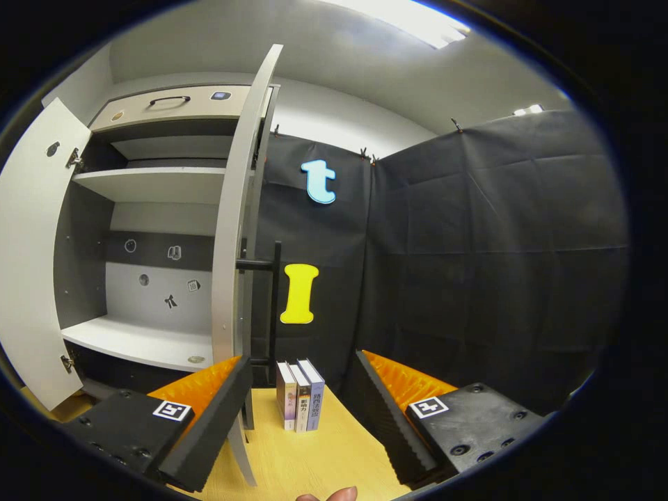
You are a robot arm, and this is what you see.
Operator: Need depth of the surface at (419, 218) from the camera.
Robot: 0.925 m
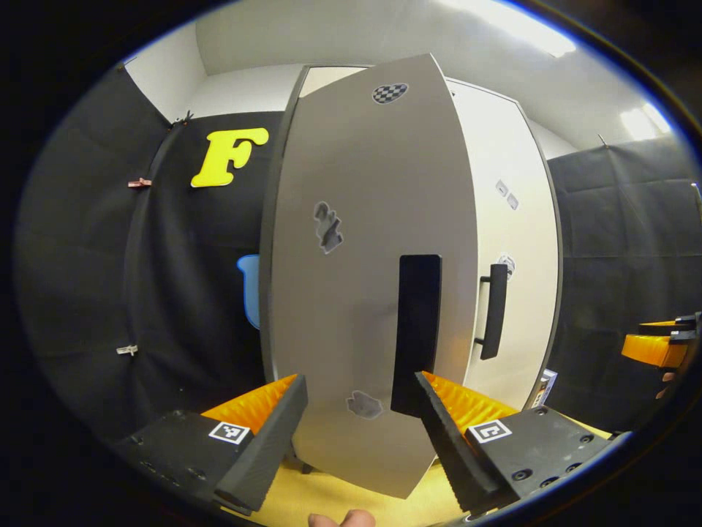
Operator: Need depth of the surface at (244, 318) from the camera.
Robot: 0.838 m
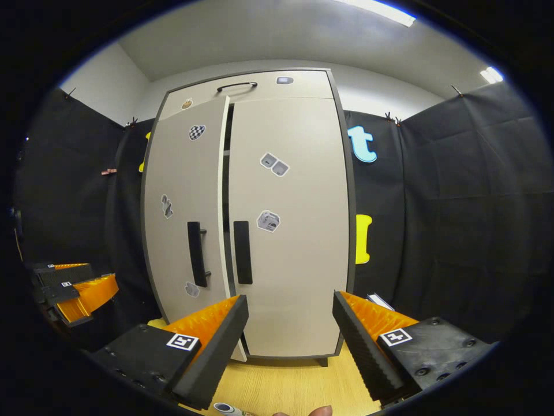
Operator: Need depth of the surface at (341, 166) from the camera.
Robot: 0.369 m
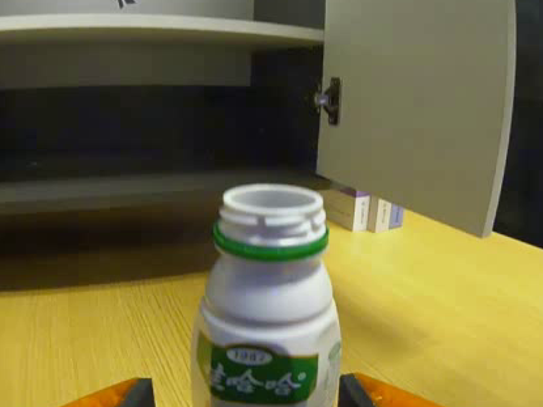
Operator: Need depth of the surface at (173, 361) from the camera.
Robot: 0.345 m
